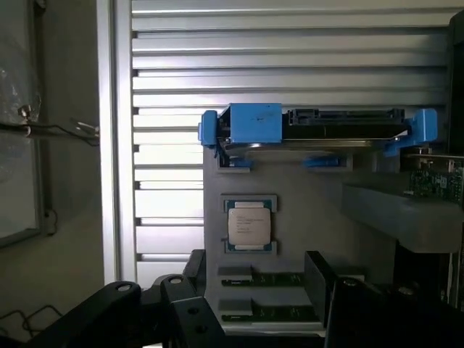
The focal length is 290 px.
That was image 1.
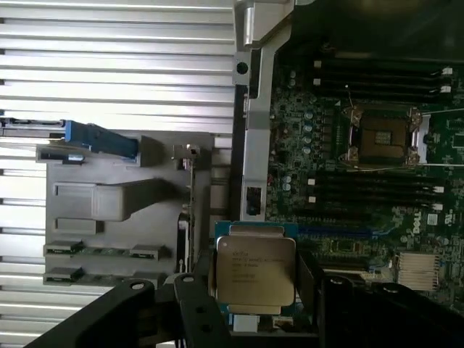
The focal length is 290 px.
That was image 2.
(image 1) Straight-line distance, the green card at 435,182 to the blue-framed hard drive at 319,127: 0.16 metres.
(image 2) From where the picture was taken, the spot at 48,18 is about 0.37 metres away.
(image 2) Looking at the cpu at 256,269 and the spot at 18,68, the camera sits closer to the cpu at 256,269.
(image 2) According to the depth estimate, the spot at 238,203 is 0.35 metres from the camera.
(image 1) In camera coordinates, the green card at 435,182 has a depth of 0.24 metres.
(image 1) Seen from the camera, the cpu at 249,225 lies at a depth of 0.28 metres.
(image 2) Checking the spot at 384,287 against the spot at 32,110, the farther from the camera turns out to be the spot at 32,110.
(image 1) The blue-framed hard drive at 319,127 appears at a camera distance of 0.15 metres.
